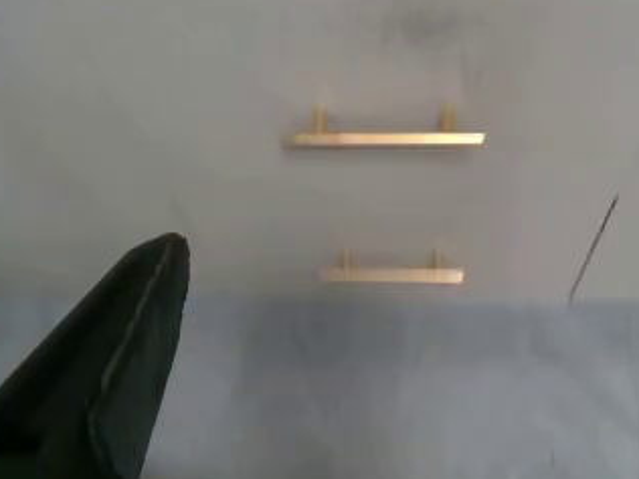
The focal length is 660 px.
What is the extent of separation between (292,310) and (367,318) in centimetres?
9.9

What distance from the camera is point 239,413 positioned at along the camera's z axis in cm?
84.8

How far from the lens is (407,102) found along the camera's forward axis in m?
0.497

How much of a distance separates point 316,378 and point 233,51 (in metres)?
0.489

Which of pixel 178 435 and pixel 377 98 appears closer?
pixel 377 98

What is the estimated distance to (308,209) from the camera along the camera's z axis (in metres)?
0.658

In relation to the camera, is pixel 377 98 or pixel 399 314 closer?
pixel 377 98

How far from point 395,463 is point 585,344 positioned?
28.4 cm

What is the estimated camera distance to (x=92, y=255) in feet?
2.600

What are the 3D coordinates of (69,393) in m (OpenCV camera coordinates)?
(-0.033, 0.021, 0.091)

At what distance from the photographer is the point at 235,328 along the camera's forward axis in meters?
0.879

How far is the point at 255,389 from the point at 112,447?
0.777 m

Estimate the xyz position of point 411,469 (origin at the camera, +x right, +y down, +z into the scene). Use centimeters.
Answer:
(11.5, 28.6, 79.8)

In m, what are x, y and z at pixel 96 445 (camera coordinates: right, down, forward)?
(-0.030, 0.028, 0.091)

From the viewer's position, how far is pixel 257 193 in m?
0.638

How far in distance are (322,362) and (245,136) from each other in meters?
0.386

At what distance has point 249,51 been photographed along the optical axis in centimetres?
46.6

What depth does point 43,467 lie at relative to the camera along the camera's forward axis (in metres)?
0.081

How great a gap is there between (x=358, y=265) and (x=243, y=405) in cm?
24.8

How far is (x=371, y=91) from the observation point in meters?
0.492
